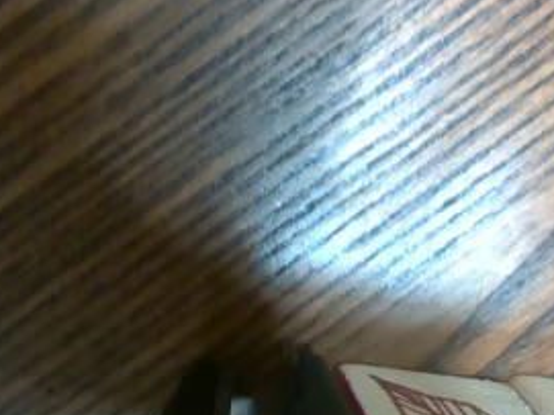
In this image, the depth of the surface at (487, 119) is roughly 3.6 inches.
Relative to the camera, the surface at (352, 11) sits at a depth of 3.2 inches.
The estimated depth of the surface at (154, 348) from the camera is 3.7 inches.
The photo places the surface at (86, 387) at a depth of 3.7 inches.
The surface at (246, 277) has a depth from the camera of 3.7 inches.
